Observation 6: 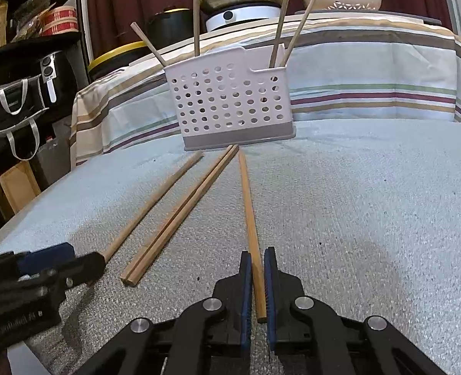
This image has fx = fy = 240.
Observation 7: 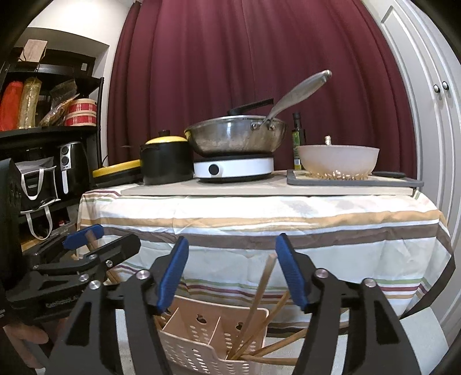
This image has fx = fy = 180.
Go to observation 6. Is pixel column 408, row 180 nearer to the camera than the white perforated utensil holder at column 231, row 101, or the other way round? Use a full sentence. The white perforated utensil holder at column 231, row 101 and pixel column 408, row 180 differ in depth, and the closer of them is pixel column 408, row 180.
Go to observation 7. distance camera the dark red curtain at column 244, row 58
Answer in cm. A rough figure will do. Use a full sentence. Seen from the camera, the dark red curtain at column 244, row 58 lies at a depth of 70 centimetres.
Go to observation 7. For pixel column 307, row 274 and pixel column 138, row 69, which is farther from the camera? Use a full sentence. Seen from the camera, of pixel column 307, row 274 and pixel column 138, row 69 the further one is pixel column 138, row 69.
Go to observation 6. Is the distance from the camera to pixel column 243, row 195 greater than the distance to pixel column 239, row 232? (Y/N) Y
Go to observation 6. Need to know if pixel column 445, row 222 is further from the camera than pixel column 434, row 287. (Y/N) Y
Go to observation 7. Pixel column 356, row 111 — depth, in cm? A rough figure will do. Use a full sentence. Along the camera's viewing axis, pixel column 356, row 111 is 61 centimetres out.
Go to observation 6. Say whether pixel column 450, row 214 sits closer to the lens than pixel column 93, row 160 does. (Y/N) Y
